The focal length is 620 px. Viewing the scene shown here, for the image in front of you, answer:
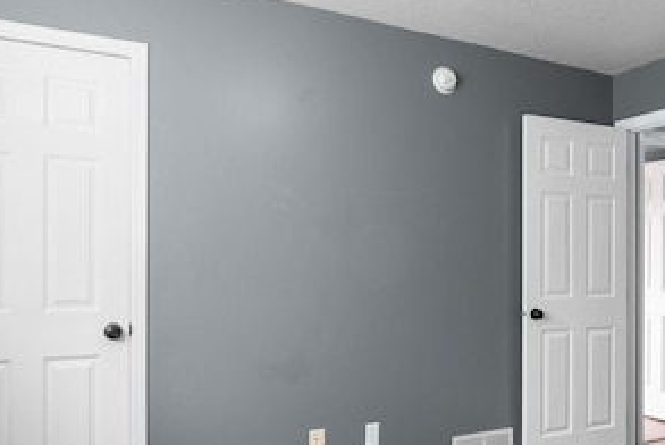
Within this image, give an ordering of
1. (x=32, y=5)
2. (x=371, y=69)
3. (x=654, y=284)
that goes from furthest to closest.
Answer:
(x=654, y=284) > (x=371, y=69) > (x=32, y=5)

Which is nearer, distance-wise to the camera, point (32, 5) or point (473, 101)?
point (32, 5)

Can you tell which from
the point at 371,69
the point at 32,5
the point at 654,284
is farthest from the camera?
the point at 654,284

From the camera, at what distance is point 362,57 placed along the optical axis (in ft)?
10.8

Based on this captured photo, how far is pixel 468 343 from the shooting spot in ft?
11.1

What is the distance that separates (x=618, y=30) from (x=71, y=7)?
103 inches

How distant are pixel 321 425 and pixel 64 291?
4.20ft

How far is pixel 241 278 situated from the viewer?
9.77ft

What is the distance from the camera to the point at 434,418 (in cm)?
328

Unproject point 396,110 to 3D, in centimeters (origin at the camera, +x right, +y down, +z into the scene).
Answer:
(36, -59, 334)

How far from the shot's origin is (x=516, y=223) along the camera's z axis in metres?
3.57

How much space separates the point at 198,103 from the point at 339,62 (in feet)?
2.41

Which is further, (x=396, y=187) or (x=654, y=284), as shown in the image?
(x=654, y=284)

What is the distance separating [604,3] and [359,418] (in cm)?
239

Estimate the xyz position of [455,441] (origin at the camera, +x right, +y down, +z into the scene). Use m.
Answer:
(0.69, 1.23, 3.31)

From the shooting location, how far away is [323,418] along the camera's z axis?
10.0 ft

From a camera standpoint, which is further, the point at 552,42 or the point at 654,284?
the point at 654,284

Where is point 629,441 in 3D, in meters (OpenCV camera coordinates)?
(1.93, 1.42, 3.66)

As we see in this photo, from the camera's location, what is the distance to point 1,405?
8.59 feet

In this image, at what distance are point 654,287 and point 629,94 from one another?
171 cm

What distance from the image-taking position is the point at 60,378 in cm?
269

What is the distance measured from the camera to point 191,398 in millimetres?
2848

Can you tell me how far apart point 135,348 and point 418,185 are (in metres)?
1.60
